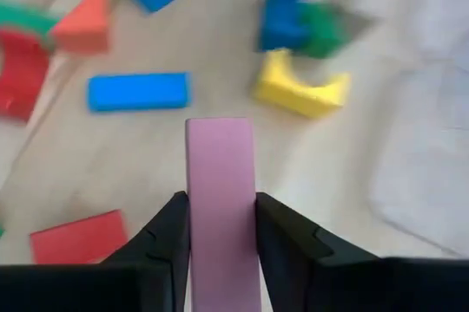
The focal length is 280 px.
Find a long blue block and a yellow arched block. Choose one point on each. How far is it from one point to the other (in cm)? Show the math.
Long blue block: pixel (143, 91), depth: about 21.1 cm
Yellow arched block: pixel (313, 100), depth: about 21.1 cm
Offset across the image: about 12.8 cm
Depth offset = 21.1 - 21.1 = 0.0 cm
Total distance = sqrt(offset across the image^2 + depth offset^2) = sqrt(12.8^2 + 0.0^2) = 12.8 cm
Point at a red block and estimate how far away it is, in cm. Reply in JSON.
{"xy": [78, 243], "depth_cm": 18.3}
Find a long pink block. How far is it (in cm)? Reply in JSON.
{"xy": [221, 170], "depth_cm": 9.7}
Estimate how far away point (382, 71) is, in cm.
25.6
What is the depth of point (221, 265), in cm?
9.2
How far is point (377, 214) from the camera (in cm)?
22.3
